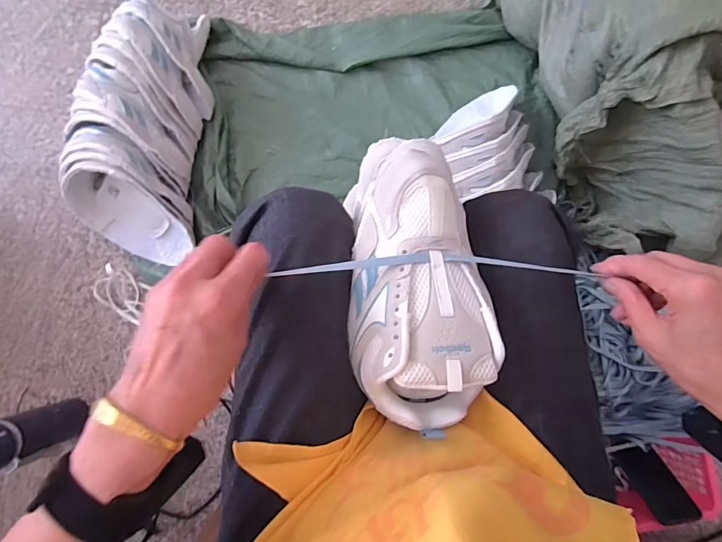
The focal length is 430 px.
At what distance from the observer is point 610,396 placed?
675 mm

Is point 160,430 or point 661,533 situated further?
point 661,533

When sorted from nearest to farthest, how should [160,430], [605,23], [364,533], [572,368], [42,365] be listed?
[160,430]
[364,533]
[572,368]
[605,23]
[42,365]

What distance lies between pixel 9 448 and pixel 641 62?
3.256 ft

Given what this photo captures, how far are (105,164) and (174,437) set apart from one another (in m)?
0.557

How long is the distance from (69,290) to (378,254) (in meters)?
0.655

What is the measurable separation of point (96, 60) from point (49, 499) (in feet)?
2.273

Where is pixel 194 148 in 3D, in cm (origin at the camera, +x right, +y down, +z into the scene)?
(-29.8, -21.9, 75.9)

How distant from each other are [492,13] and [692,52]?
1.386 ft

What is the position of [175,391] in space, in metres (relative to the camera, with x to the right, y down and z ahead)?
(-0.113, 0.073, 0.260)

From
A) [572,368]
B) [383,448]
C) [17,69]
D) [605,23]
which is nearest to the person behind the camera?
[383,448]

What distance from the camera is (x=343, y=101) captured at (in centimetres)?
85.1

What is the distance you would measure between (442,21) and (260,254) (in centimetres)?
79.8

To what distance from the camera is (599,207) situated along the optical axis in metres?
0.846

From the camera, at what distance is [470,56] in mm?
890

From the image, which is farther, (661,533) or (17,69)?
(17,69)

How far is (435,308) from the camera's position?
33.5 cm

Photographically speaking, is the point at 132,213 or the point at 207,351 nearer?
the point at 207,351

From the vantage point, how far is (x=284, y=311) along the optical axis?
0.355m

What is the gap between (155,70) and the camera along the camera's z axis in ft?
2.297

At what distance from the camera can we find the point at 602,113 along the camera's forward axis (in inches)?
25.47

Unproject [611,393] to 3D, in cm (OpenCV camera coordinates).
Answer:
(39.6, 19.3, 67.3)

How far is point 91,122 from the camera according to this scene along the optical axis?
68.1 centimetres
